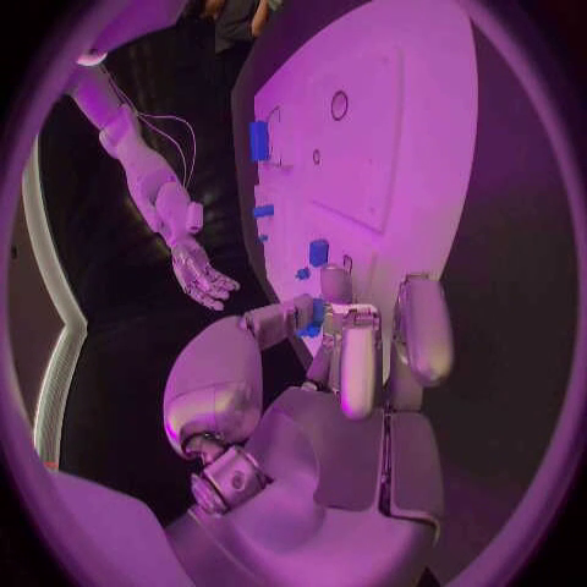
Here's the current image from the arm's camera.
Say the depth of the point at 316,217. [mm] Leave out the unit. 189
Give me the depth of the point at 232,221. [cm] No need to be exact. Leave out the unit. 99
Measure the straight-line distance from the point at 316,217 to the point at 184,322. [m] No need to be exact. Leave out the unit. 1.00
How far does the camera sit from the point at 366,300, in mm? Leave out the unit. 149
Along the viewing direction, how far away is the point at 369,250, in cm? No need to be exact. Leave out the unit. 13
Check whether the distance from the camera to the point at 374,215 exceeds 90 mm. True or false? True.
